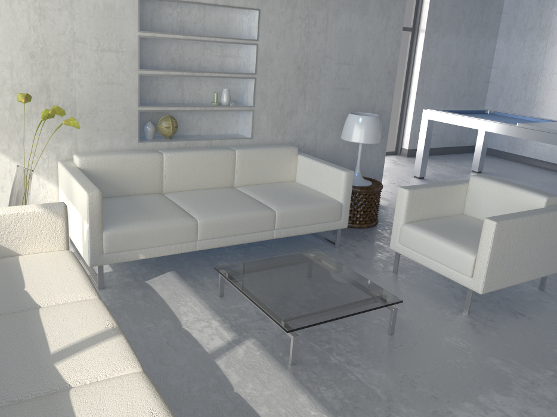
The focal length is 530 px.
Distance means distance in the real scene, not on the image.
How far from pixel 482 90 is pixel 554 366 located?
6.26 meters

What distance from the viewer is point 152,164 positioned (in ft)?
11.9

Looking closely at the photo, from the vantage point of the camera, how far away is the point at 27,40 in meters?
3.20

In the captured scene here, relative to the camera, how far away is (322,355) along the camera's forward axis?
102 inches

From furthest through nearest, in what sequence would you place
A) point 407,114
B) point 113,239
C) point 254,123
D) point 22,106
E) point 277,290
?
point 407,114, point 254,123, point 22,106, point 113,239, point 277,290

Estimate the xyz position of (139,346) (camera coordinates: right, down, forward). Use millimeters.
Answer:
(-664, 661, 2537)

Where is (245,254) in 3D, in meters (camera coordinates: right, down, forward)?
(-0.23, 0.32, 3.73)

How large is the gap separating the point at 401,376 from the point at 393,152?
557cm

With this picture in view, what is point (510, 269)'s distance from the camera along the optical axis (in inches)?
122

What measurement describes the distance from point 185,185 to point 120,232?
34.7 inches

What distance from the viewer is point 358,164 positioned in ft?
14.7

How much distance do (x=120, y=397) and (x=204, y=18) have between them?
10.2 ft

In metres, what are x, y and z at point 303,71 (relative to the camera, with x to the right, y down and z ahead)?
(0.21, -1.13, 4.33)

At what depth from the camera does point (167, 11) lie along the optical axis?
3.80 meters

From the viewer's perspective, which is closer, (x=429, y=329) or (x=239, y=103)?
(x=429, y=329)

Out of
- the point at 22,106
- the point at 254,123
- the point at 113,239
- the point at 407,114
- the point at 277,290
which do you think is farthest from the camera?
the point at 407,114

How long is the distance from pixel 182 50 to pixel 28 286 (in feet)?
7.63

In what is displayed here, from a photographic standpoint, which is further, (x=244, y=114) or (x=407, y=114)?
(x=407, y=114)

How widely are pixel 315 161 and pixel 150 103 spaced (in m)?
1.31

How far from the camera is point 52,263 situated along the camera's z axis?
2.46 m

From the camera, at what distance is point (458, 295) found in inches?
132

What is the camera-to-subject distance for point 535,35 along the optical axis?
7429mm

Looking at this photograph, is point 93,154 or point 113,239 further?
point 93,154
